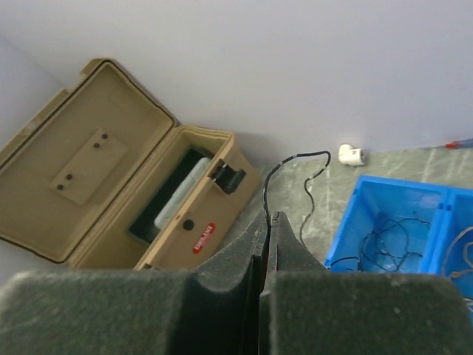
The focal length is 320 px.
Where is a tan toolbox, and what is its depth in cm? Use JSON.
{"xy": [75, 191], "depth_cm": 74.0}
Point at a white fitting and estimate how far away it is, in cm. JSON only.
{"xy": [351, 157], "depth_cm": 72.1}
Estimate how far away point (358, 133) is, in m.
0.715
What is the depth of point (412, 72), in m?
0.557
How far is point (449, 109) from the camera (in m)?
0.596
